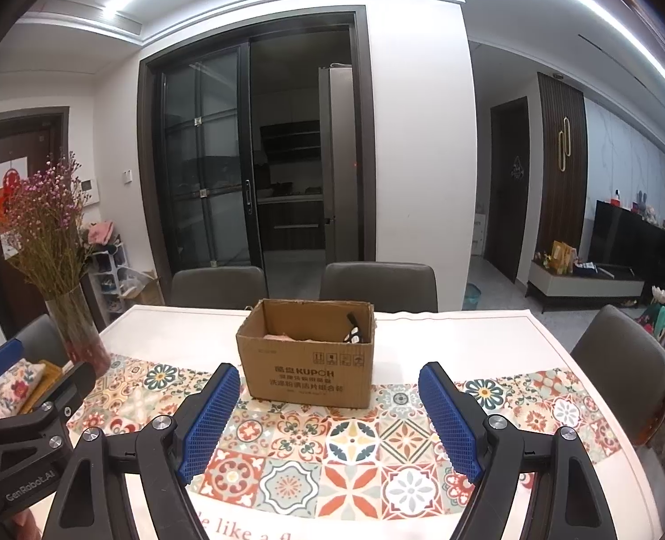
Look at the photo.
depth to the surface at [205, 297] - 0.87 meters
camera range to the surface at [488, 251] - 3.30 meters
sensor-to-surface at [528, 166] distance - 2.19 meters
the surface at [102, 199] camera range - 1.56 meters
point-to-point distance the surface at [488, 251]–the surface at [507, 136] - 1.56 meters
